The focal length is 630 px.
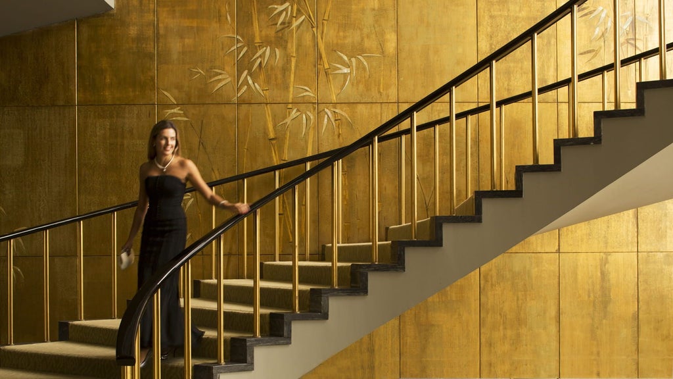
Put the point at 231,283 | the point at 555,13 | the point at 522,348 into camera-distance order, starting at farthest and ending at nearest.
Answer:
the point at 522,348
the point at 231,283
the point at 555,13

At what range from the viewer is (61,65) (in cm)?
623

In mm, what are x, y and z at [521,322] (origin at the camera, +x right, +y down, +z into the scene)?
(1801, 1289, 6113)

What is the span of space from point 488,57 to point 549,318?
3221 mm

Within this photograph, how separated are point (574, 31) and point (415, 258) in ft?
5.47

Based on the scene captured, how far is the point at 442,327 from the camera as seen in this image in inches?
241

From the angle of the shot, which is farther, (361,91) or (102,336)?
(361,91)

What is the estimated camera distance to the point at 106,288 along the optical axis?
616cm

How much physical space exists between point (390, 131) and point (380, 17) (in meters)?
1.15

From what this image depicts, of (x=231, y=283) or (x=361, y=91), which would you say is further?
(x=361, y=91)

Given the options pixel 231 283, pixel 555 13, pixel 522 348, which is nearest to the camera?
pixel 555 13

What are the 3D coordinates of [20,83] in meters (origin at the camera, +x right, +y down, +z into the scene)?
(-3.14, -1.05, 6.24)

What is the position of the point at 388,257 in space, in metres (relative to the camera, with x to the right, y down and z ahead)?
(0.35, 0.46, 4.27)

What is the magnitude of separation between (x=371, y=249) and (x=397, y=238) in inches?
16.5

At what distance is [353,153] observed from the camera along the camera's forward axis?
6.21 meters

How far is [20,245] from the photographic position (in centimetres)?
615

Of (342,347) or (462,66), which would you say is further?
(462,66)

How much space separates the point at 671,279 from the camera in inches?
241

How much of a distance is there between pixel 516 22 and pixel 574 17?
264cm

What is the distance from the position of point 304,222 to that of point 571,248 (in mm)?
2640

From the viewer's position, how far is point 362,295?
394cm

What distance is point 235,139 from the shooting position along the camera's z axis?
246 inches

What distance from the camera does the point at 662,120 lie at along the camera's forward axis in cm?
350
